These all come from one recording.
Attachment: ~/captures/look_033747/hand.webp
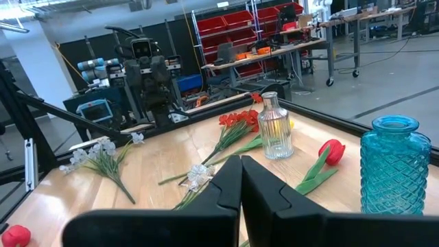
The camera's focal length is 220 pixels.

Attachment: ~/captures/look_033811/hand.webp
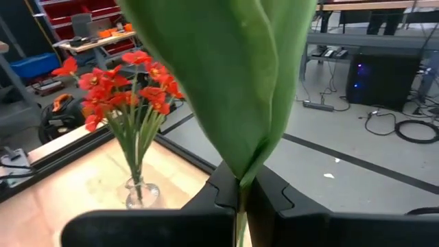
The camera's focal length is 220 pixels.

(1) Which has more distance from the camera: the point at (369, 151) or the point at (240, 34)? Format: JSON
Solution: {"estimate": "point at (369, 151)"}
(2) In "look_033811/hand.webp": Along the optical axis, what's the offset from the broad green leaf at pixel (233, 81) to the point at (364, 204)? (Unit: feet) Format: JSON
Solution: {"estimate_ft": 4.0}
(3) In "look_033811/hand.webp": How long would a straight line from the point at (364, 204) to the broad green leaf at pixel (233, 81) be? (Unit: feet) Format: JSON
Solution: {"estimate_ft": 5.1}
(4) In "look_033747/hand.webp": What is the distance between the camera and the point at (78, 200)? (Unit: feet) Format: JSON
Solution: {"estimate_ft": 1.5}
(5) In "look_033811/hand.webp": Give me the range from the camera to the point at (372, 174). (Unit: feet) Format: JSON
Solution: {"estimate_ft": 4.7}
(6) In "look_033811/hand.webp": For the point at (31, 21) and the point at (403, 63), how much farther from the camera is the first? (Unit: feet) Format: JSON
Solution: {"estimate_ft": 5.1}
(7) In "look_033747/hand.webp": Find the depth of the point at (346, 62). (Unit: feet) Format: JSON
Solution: {"estimate_ft": 14.0}
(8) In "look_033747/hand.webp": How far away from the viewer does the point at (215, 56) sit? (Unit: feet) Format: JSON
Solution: {"estimate_ft": 14.5}
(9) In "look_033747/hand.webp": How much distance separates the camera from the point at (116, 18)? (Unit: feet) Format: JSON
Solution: {"estimate_ft": 14.0}
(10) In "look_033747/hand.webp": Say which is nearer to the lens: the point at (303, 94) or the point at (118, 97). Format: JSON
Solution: {"estimate": "point at (118, 97)"}
